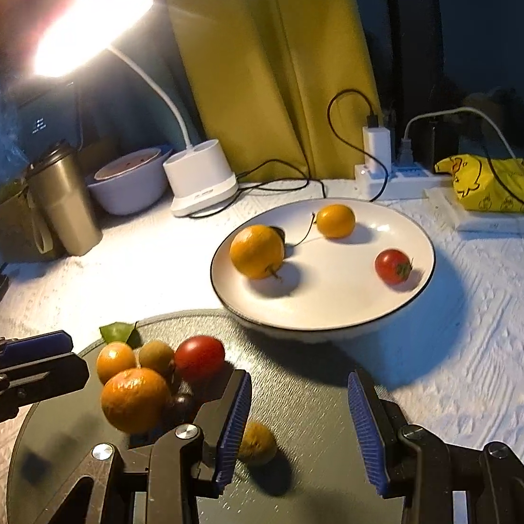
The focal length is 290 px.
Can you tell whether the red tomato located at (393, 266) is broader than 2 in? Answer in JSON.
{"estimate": false}
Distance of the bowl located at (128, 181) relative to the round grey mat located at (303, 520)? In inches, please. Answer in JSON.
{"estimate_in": 17.1}
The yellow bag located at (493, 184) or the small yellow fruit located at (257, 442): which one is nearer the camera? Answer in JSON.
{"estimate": "small yellow fruit"}
